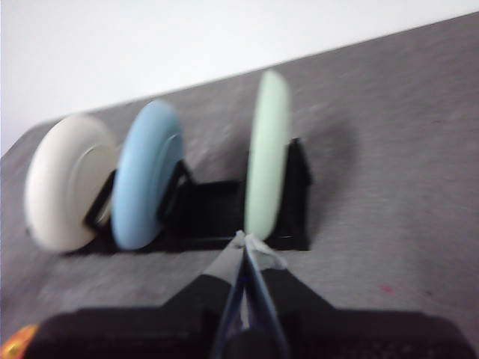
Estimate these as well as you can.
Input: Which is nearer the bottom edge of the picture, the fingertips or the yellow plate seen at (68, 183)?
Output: The fingertips are nearer the bottom of the picture than the yellow plate seen at (68, 183).
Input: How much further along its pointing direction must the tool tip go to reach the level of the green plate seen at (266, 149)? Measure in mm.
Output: The remaining forward travel before the fingers are even with the green plate seen at (266, 149) is 172 millimetres.
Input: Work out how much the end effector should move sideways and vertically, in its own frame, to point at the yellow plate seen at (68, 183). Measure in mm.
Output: The sideways and vertical offset from the gripper's axis to the yellow plate seen at (68, 183) is 227 millimetres to the left and 91 millimetres down.
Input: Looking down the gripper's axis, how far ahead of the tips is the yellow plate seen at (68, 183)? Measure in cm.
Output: The remaining forward travel before the fingers are even with the yellow plate seen at (68, 183) is 29.0 centimetres.
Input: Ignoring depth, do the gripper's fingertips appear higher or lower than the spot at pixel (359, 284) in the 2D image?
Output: In the 2D image, the gripper's fingertips appear higher than the spot at pixel (359, 284).
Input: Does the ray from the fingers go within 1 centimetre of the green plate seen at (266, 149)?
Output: no
